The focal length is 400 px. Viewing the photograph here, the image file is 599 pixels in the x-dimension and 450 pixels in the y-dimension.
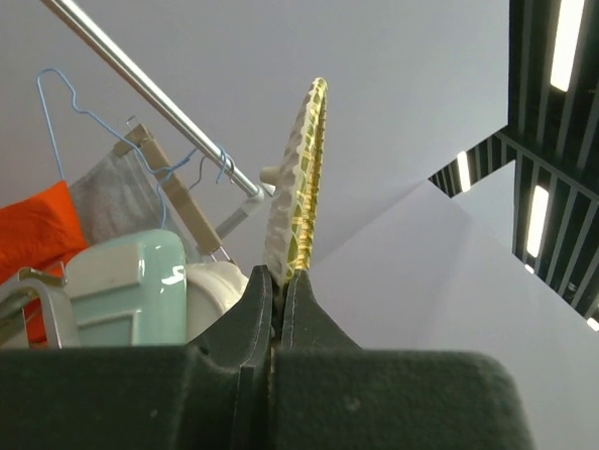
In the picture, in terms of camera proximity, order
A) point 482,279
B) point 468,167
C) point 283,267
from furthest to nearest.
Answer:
point 468,167 → point 482,279 → point 283,267

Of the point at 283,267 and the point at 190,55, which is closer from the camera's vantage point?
the point at 283,267

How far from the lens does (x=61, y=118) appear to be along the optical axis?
616mm

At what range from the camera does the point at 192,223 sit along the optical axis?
0.54m

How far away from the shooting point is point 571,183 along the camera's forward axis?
253.5 centimetres

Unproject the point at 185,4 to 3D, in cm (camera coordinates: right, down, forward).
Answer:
(-17.2, -33.2, 59.1)

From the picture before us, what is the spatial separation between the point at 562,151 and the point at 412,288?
6.810 ft

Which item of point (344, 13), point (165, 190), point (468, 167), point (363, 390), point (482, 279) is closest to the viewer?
point (363, 390)

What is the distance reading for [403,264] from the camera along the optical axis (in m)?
1.07

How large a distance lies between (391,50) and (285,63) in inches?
9.20

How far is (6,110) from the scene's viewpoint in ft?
1.89

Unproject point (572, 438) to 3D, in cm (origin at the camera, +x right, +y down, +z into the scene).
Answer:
(53.4, 41.7, 75.9)

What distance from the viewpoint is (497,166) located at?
10.725 ft

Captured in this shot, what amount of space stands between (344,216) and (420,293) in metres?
0.29

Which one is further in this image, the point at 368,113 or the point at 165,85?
the point at 368,113

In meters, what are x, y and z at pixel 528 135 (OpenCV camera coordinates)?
(1.543, -0.600, 2.627)

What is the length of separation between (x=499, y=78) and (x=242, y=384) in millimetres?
1142

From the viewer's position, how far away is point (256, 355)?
7.2 centimetres

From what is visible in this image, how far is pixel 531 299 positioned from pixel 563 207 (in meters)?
2.49

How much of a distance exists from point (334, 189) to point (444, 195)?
1.105ft

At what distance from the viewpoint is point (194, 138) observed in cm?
47.7

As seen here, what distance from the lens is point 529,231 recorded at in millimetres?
3532

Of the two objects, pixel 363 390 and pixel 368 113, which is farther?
pixel 368 113
